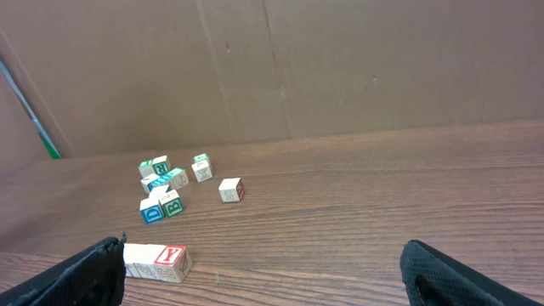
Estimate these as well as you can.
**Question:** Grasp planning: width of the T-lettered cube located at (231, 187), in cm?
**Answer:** around 4.2 centimeters

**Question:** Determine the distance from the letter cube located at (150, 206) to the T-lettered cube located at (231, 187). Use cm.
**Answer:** around 13.8 centimeters

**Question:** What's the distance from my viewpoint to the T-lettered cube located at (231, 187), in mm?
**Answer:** around 454 millimeters

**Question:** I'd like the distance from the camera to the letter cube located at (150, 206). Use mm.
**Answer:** around 452 millimeters

